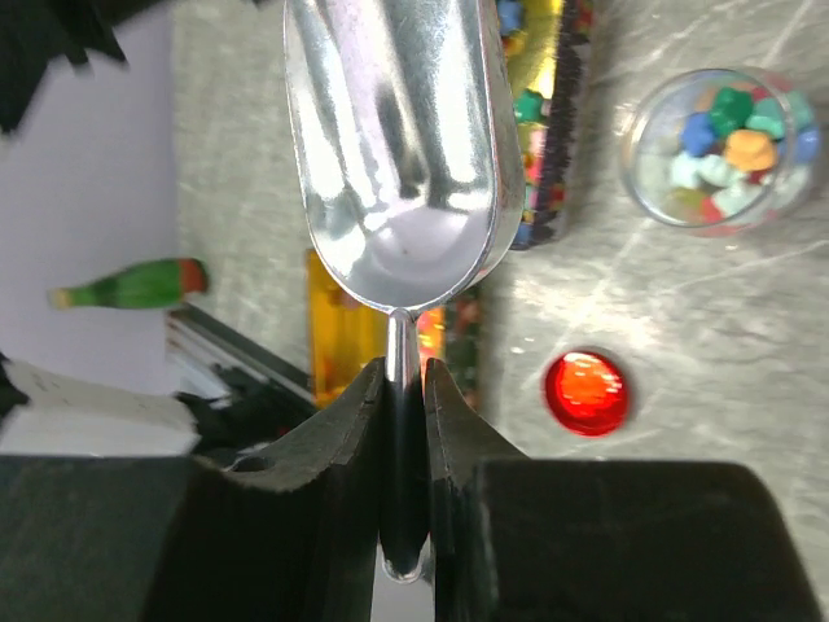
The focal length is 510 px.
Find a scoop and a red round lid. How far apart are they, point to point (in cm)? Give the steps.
Scoop: pixel (409, 162), depth ≈ 12.7 cm
Red round lid: pixel (586, 388), depth ≈ 38.0 cm
Gap in the image plane ≈ 15.7 cm
Depth gap = 38.0 - 12.7 = 25.3 cm
Distance = √(gap in the image plane² + depth gap²) = √(15.7² + 25.3²) = 29.8 cm
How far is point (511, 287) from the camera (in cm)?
41.2
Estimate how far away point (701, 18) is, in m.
0.30
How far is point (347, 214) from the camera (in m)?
0.14
